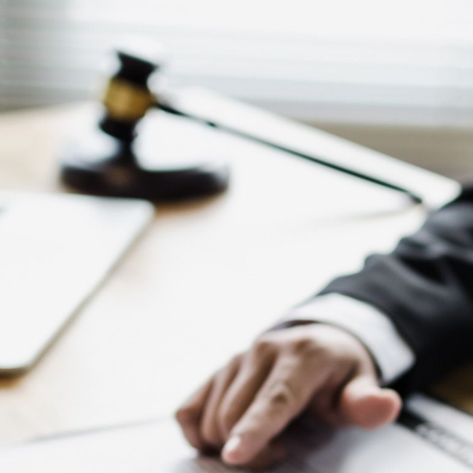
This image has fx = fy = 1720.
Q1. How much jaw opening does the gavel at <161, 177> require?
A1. Approx. 91mm

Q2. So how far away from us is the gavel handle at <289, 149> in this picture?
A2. Approx. 1214mm

